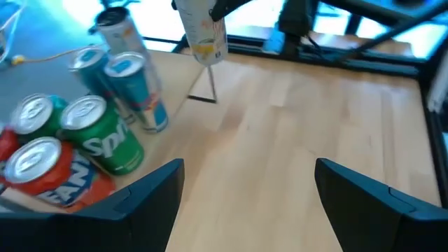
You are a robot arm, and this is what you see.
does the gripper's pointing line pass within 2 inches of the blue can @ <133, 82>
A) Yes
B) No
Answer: B) No
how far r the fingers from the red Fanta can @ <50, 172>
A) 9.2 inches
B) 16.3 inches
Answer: A) 9.2 inches
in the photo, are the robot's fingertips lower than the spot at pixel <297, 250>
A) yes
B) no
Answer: B) no
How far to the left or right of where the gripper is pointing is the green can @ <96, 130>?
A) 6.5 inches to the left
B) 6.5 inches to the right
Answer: A) 6.5 inches to the left
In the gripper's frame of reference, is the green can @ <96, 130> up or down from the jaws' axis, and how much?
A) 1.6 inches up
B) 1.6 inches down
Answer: B) 1.6 inches down
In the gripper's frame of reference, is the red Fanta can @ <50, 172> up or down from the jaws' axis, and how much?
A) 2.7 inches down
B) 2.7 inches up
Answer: A) 2.7 inches down
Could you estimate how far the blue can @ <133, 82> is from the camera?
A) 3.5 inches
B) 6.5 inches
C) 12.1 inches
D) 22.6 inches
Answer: C) 12.1 inches
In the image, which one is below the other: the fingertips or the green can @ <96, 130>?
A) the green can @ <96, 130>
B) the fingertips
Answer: B) the fingertips
